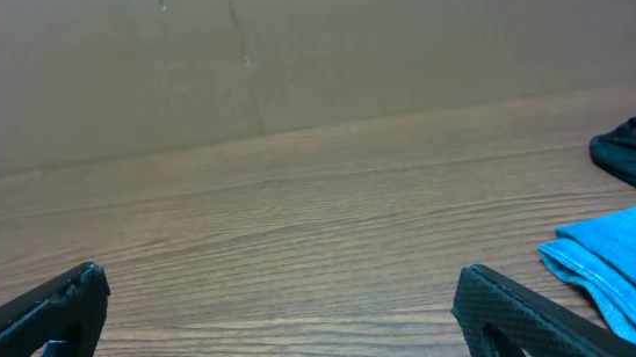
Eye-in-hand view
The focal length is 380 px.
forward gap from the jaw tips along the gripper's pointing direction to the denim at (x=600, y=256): 14 cm
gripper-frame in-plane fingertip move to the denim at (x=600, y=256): right: 23 cm and down: 11 cm
